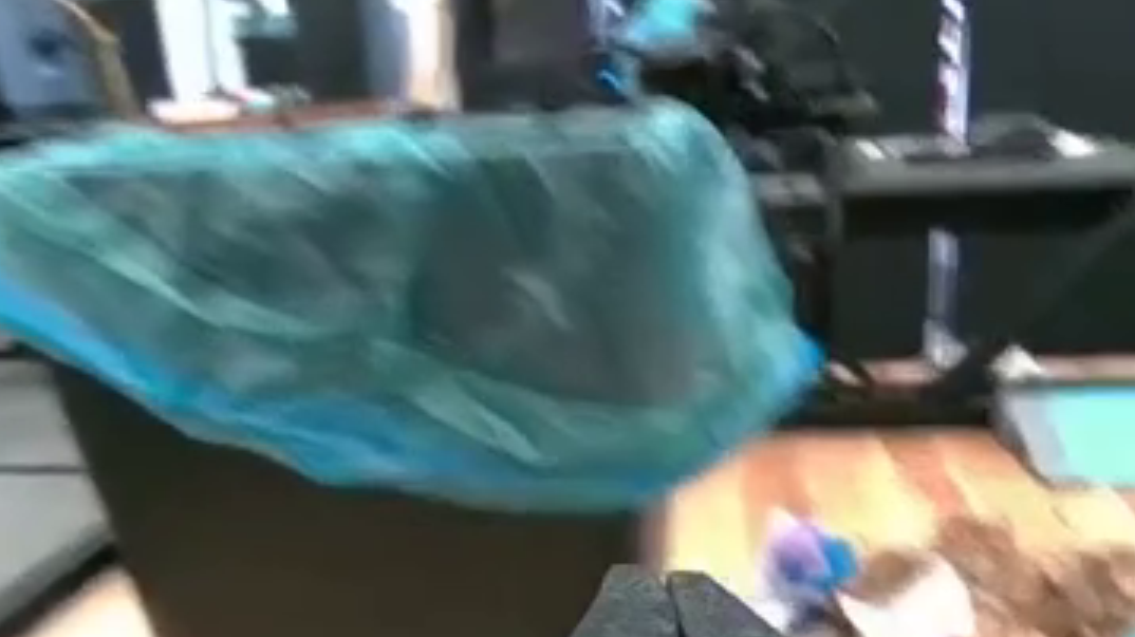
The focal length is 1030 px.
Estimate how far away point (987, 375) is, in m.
0.715
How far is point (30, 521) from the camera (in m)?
2.578
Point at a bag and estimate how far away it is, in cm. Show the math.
Location: (454, 305)
Edge pixels: (12, 335), (791, 299)
Apparent size = √((791 - 12)² + (335 - 299)²) = 780 px
Real size ≈ 19.8 cm
Distance from the camera = focal length × real size / apparent size = 1030 × 19.8 / 780 = 26.1 cm
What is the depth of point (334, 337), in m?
0.244
